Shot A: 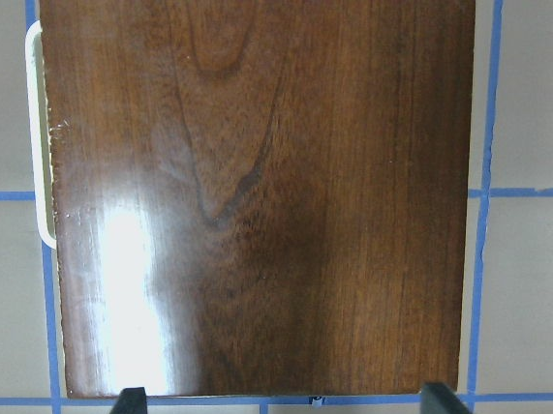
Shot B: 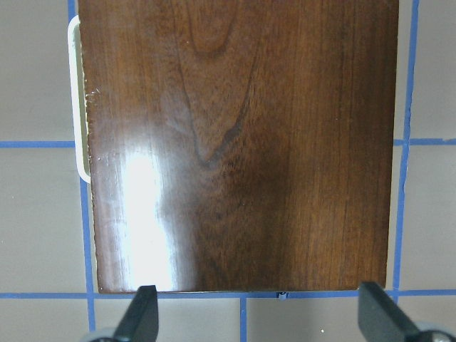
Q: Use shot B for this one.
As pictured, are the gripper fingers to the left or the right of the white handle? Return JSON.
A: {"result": "right"}
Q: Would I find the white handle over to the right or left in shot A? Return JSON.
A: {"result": "left"}
